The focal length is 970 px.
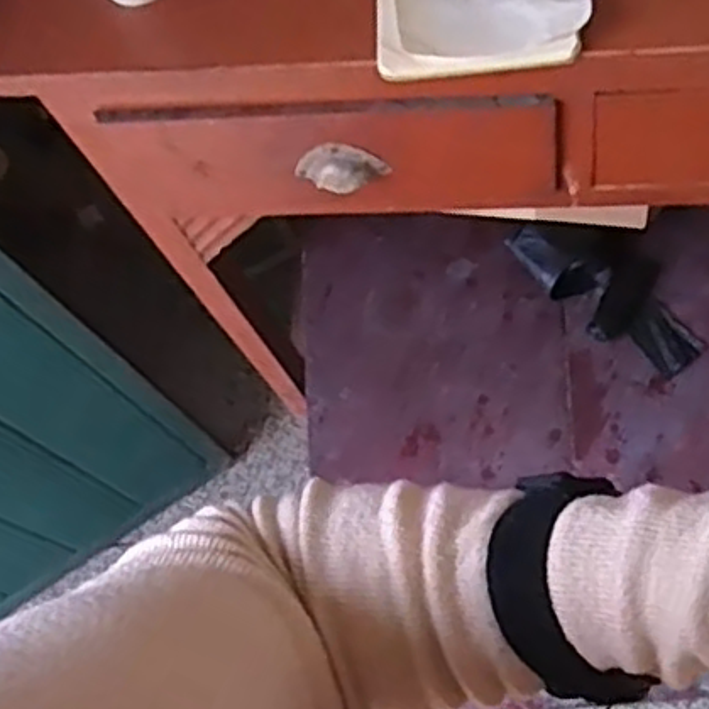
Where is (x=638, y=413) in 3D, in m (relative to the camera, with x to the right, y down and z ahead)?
(0.281, 0.058, 0.927)

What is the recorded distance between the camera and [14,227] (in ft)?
4.855

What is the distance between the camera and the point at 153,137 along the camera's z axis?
0.824 meters

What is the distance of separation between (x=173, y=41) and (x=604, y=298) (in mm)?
457

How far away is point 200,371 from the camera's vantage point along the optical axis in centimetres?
156.8

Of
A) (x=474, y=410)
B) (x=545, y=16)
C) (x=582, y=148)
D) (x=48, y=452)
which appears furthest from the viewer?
(x=48, y=452)

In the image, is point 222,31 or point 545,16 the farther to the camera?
point 222,31

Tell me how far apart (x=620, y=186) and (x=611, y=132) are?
0.082 meters

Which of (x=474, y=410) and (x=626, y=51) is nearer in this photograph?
(x=626, y=51)

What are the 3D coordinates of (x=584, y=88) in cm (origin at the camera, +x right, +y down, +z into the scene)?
(16.9, -19.3, 71.5)

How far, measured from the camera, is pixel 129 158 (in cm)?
84.8

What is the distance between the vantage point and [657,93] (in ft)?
2.341

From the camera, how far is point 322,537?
324mm

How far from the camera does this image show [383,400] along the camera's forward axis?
99.1cm

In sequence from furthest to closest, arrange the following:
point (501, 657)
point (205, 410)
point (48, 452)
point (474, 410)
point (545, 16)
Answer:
1. point (205, 410)
2. point (48, 452)
3. point (474, 410)
4. point (545, 16)
5. point (501, 657)

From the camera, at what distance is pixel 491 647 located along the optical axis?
0.967 feet

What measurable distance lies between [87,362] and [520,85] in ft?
2.006

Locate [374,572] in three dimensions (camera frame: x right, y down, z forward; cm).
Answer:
(0.7, 7.1, 31.2)

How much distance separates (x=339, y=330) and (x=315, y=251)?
0.091 meters

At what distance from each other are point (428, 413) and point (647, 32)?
0.435 m

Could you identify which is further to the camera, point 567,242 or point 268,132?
point 567,242

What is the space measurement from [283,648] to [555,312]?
0.753m

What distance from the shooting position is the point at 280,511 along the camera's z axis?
0.343 m
